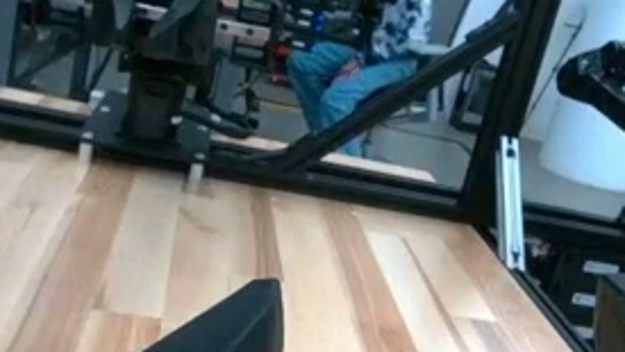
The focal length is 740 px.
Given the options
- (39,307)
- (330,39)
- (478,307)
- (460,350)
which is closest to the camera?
(39,307)

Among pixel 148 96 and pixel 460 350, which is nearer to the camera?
pixel 460 350

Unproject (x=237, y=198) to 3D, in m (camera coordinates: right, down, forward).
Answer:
(-0.073, 0.023, 0.740)

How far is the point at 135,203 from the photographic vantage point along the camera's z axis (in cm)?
67.1

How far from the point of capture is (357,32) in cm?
256.7

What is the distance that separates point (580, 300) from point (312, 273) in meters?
0.439

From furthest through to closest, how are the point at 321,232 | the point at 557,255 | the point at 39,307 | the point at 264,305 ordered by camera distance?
the point at 557,255 → the point at 321,232 → the point at 39,307 → the point at 264,305

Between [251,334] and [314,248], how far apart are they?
1.917 feet

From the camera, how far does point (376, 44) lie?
8.329 feet

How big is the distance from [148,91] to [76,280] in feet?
0.935

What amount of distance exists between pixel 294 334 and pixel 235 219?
201mm

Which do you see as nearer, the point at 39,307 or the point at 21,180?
the point at 39,307

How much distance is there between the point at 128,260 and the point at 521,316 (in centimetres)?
33.1

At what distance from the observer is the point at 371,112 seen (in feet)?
2.606

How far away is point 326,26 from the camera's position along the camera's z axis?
2.594 meters

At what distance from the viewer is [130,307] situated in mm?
497

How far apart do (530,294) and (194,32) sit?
38.3cm

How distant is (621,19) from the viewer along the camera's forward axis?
3641 millimetres

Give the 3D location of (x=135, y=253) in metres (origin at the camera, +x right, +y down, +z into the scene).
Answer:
(-0.134, 0.059, 0.575)

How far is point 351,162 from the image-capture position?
2.998 feet

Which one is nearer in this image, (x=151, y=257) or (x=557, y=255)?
(x=151, y=257)

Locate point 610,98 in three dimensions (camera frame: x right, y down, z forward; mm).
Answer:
(369, -96, 885)

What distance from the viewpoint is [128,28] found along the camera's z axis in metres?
0.553
